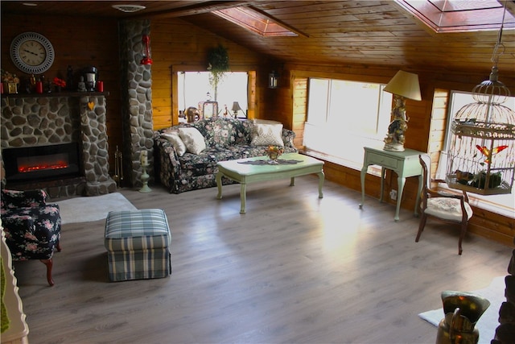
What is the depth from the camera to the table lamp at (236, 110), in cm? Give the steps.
Opposite edges: (232, 102), (237, 117)
Actual span parallel to the image plane ≈ 27.1 cm
Span in pixels = √((237 - 232)² + (117 - 102)²) = 16 px
Focal length ≈ 460 px
Distance = focal length · actual span / span in pixels = 460 · 27.1 / 16 = 779.1 cm
